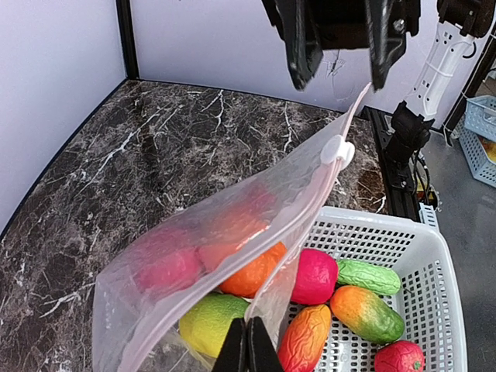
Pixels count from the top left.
You point straight at the red fruit located at 401,356 after moving 193mm right and 199mm down.
Projected onto the approach axis, the distance from the fingertips to the red fruit located at 401,356 comes to 73mm.
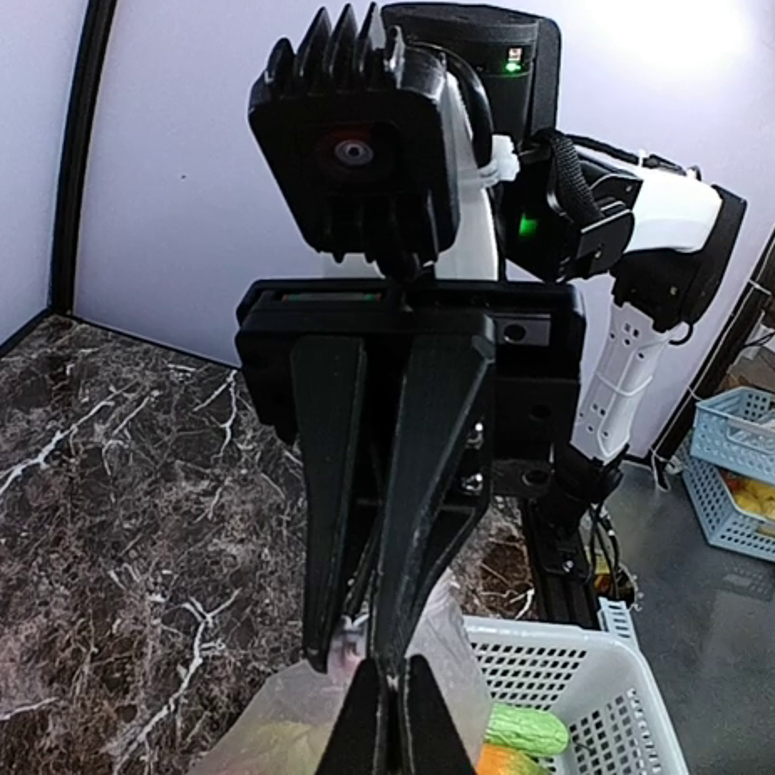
You point straight at the white slotted basket located at 574,673 after moving 161mm right and 317mm down.
Projected onto the approach axis, the distance from the fingertips to the white slotted basket located at 574,673 comes to 224mm.
